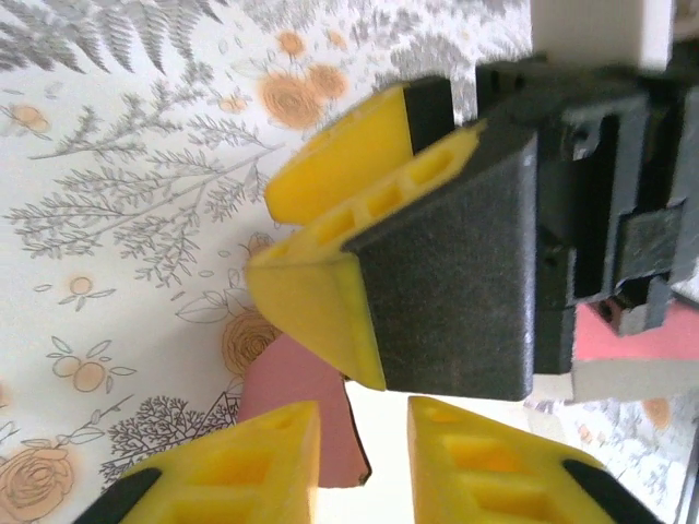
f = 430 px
Q1. What's the depth of the spot at pixel (232, 238) in this frame, in mm? Leave out the unit.
A1. 241

Q2. In terms of distance to the camera, which is greater: the spot at pixel (575, 145) or the spot at pixel (353, 114)?
A2. spot at pixel (353, 114)

Q3. Of the two, the spot at pixel (256, 56) and the spot at pixel (547, 119), which one is farther back?
A3. spot at pixel (256, 56)

Q4. what is distance of the spot at pixel (458, 444) to the camera
Answer in mm. Leave out the unit.
A4. 71

Q5. Find the distance between the spot at pixel (471, 194) and the camera. Answer in mm. Leave out the unit.
A5. 72

Q6. Distance of the spot at pixel (232, 238) relative to the spot at pixel (547, 119), in mm? Leave out the unit.
A6. 197

